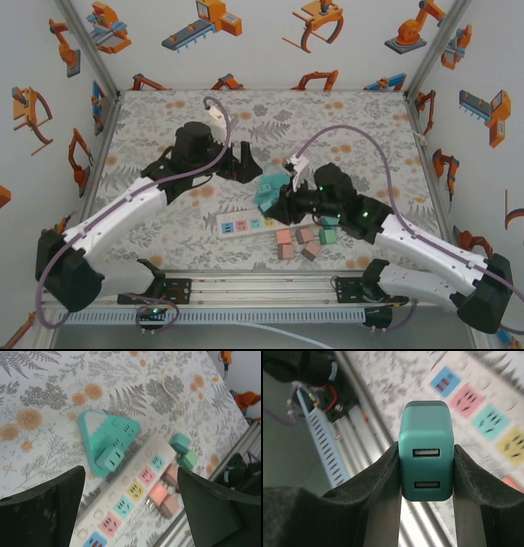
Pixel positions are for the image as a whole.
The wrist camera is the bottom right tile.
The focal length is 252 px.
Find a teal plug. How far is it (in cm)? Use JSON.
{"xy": [425, 452], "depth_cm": 11.8}
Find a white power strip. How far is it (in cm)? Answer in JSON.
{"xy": [506, 433], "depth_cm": 29.3}
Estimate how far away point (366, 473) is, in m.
0.093
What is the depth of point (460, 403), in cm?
32.6
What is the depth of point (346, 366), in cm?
47.4
